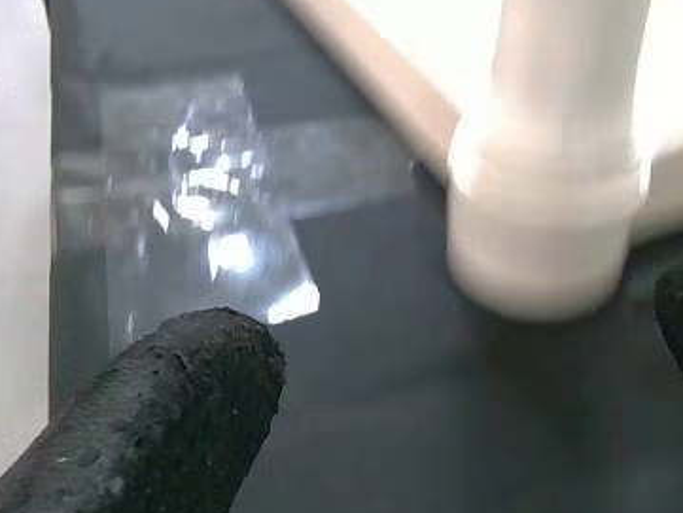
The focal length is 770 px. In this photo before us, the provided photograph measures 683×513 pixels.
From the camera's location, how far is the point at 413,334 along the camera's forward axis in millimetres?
219

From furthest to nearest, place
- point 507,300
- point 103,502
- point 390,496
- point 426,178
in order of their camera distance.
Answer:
1. point 426,178
2. point 507,300
3. point 390,496
4. point 103,502

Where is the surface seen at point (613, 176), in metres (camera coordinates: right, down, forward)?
(0.074, -0.022, 0.199)

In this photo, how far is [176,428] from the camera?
0.249 feet

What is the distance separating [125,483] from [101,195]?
0.214 metres

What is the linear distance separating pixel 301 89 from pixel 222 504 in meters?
0.260

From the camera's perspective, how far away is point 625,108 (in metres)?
0.191

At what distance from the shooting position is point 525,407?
0.198 m

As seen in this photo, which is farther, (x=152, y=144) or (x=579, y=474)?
(x=152, y=144)

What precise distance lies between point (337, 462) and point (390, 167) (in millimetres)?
127

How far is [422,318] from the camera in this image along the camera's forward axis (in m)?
0.224

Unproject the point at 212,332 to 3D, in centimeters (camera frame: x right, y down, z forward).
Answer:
(-1.5, 0.9, 9.3)

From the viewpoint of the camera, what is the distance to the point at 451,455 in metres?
0.188

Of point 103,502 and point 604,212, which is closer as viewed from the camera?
point 103,502

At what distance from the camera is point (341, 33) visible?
0.342 meters

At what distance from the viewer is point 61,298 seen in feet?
0.754

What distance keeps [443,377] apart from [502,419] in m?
0.020
